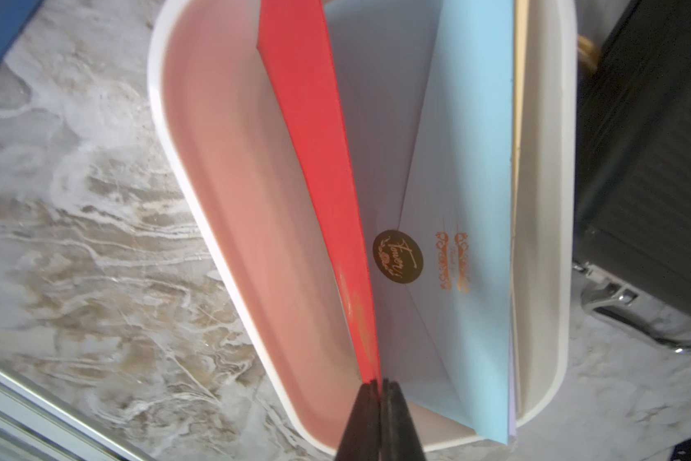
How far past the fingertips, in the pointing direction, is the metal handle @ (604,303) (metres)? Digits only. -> 0.096
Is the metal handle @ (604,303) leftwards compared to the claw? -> no
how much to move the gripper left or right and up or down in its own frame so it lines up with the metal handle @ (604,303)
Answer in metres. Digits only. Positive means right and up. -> [0.158, -0.038]
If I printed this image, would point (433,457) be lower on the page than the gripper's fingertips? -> yes
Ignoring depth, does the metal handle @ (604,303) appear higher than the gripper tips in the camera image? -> yes
